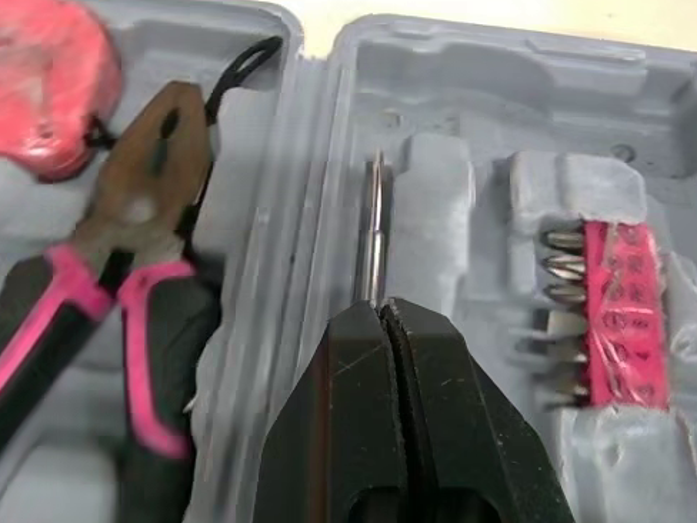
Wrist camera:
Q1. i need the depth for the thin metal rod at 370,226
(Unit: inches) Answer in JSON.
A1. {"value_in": 5.5}

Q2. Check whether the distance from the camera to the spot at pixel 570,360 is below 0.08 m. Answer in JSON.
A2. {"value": false}

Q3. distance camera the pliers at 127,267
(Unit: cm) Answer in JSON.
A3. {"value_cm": 12.9}

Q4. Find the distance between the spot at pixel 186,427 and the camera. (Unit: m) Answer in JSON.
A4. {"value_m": 0.114}

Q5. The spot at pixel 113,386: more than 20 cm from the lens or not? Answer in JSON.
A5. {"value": false}

